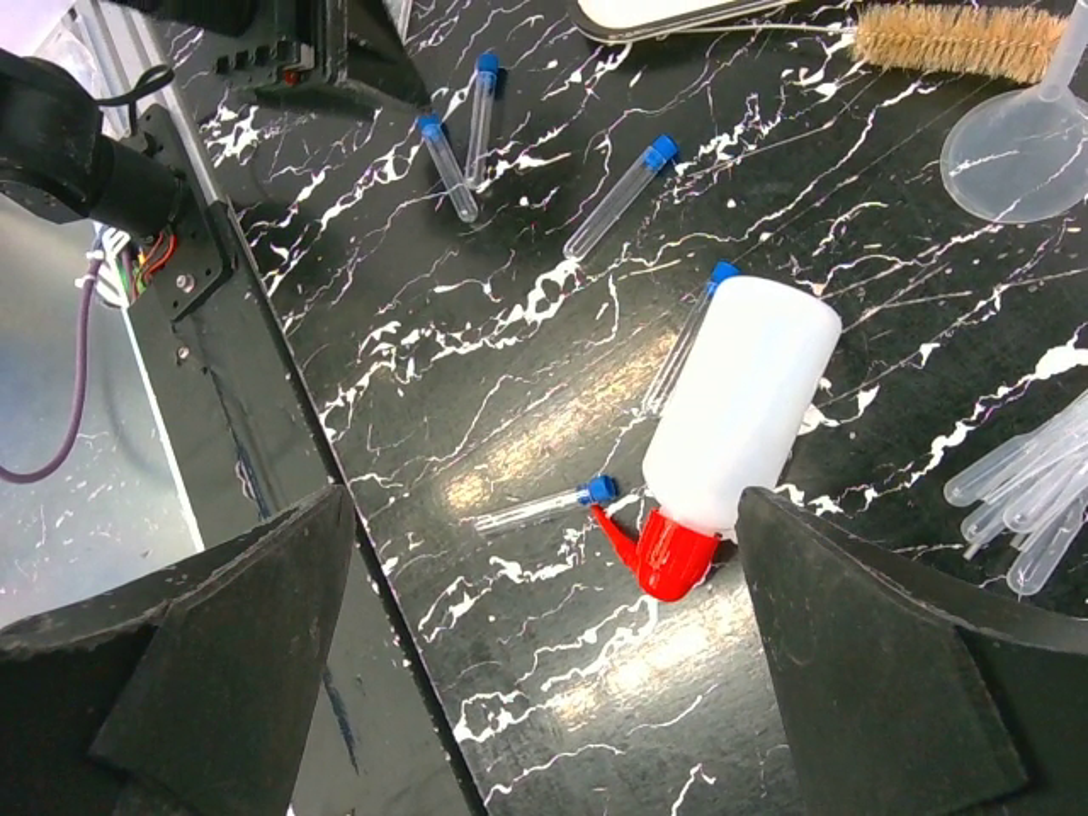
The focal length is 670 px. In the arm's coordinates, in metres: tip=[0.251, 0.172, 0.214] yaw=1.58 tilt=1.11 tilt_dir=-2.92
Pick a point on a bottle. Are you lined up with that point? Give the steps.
Bottle: at (765, 344)
Going straight down, the gripper lands at: (687, 523)
Offset right in the image ≈ 0.039 m
Offset up in the image ≈ 0.074 m
Image right, in the arm's axes = (cos(yaw), sin(yaw)) = (cos(1.58), sin(1.58)) = (-0.009, 1.000)
Image up, in the arm's axes = (-sin(yaw), cos(yaw)) = (-1.000, -0.009)
Move = offset right × image right + offset up × image up = 0.039 × (-0.009, 1.000) + 0.074 × (-1.000, -0.009) = (-0.074, 0.038) m
Goal = tip + move = (0.251, 0.172) + (-0.074, 0.038) = (0.177, 0.210) m
Length of the move = √((-0.074)² + 0.038²) = 0.083 m
Lined up (within 0.02 m)? 0.083 ≥ 0.02, so no
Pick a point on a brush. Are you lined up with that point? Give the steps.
Brush: at (1010, 43)
Going straight down, the gripper lands at: (687, 523)
Offset right in the image ≈ 0.149 m
Offset up in the image ≈ 0.205 m
Image right, in the arm's axes = (cos(yaw), sin(yaw)) = (cos(1.58), sin(1.58)) = (-0.009, 1.000)
Image up, in the arm's axes = (-sin(yaw), cos(yaw)) = (-1.000, -0.009)
Move = offset right × image right + offset up × image up = 0.149 × (-0.009, 1.000) + 0.205 × (-1.000, -0.009) = (-0.206, 0.147) m
Goal = tip + move = (0.251, 0.172) + (-0.206, 0.147) = (0.045, 0.319) m
Length of the move = √((-0.206)² + 0.147²) = 0.253 m
Lined up (within 0.02 m)? 0.253 ≥ 0.02, so no
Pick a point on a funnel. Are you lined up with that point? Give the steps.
Funnel: at (1014, 157)
Going straight down, the gripper lands at: (687, 523)
Offset right in the image ≈ 0.150 m
Offset up in the image ≈ 0.163 m
Image right, in the arm's axes = (cos(yaw), sin(yaw)) = (cos(1.58), sin(1.58)) = (-0.009, 1.000)
Image up, in the arm's axes = (-sin(yaw), cos(yaw)) = (-1.000, -0.009)
Move = offset right × image right + offset up × image up = 0.150 × (-0.009, 1.000) + 0.163 × (-1.000, -0.009) = (-0.164, 0.149) m
Goal = tip + move = (0.251, 0.172) + (-0.164, 0.149) = (0.087, 0.321) m
Length of the move = √((-0.164)² + 0.149²) = 0.222 m
Lined up (within 0.02 m)? 0.222 ≥ 0.02, so no
